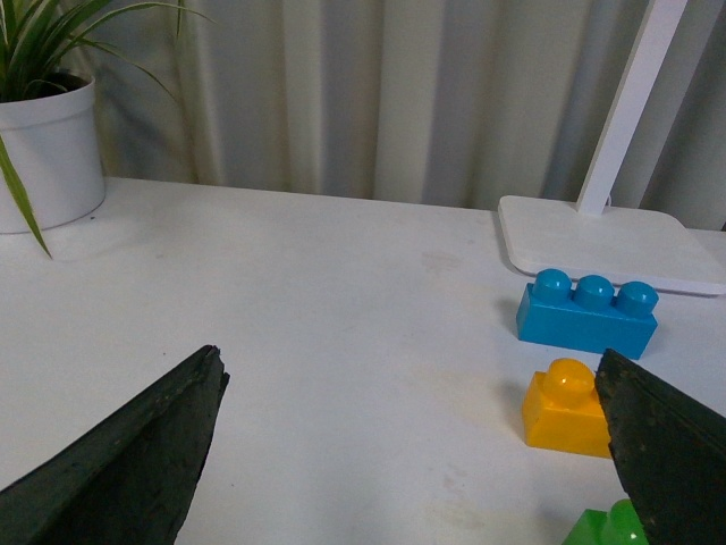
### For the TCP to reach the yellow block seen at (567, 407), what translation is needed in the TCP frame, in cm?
Estimate: 11.3 centimeters right, 13.5 centimeters down and 11.7 centimeters forward.

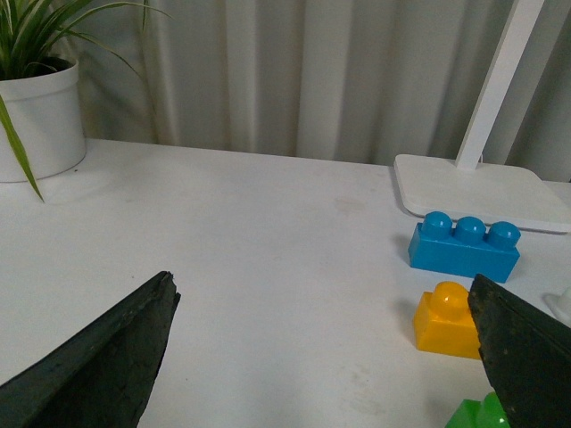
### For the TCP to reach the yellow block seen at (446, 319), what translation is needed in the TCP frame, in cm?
Estimate: 11.4 centimeters right, 13.6 centimeters down and 11.7 centimeters forward.

